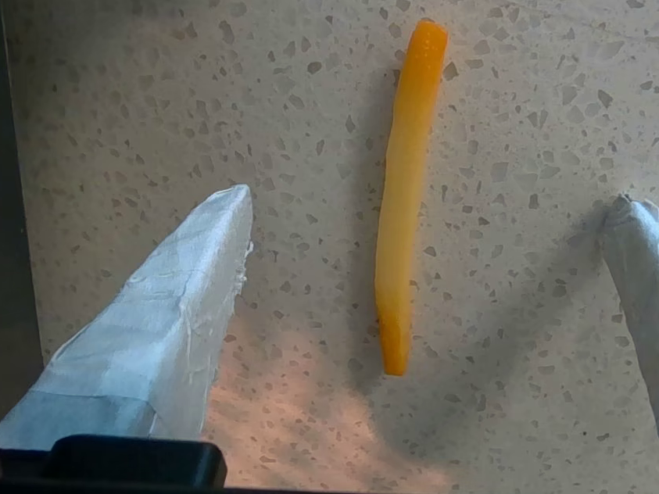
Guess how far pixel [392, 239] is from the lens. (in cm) 13.3 centimetres
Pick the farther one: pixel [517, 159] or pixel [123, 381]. pixel [517, 159]
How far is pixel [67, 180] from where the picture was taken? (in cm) 15.2 centimetres
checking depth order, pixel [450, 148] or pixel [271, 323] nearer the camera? pixel [450, 148]
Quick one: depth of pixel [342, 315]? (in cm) 15.1 centimetres
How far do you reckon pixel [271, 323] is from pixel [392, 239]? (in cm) 5.0 centimetres
